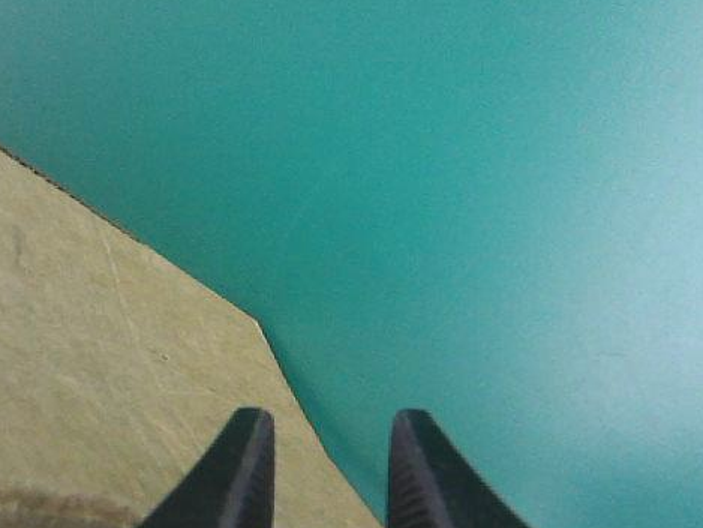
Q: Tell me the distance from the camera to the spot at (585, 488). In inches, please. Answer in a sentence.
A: That's 8.4 inches.
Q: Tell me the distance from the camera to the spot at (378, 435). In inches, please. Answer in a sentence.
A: That's 9.6 inches.
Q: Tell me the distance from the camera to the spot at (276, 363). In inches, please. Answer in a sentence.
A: That's 10.5 inches.
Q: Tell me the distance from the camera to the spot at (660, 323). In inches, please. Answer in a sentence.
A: That's 8.4 inches.
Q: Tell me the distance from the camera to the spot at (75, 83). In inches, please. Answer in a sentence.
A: That's 13.8 inches.
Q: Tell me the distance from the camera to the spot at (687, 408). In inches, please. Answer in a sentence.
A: That's 8.2 inches.
